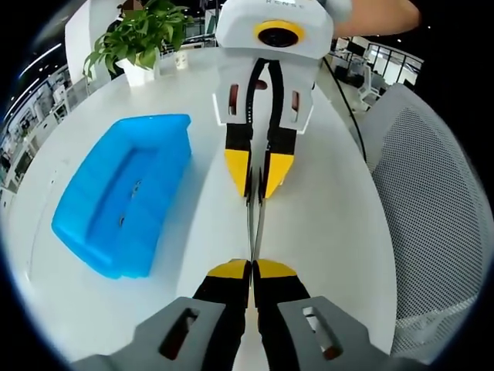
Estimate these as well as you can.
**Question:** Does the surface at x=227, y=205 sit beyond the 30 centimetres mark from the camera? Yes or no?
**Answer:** no

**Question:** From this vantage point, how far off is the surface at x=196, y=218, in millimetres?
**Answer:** 143 millimetres

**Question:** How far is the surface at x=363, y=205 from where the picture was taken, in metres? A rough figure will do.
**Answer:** 0.16 metres

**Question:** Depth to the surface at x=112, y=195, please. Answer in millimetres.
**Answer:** 145 millimetres

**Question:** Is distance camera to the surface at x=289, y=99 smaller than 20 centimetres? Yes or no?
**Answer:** yes

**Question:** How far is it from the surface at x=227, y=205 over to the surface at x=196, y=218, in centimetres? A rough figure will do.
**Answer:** 3 centimetres

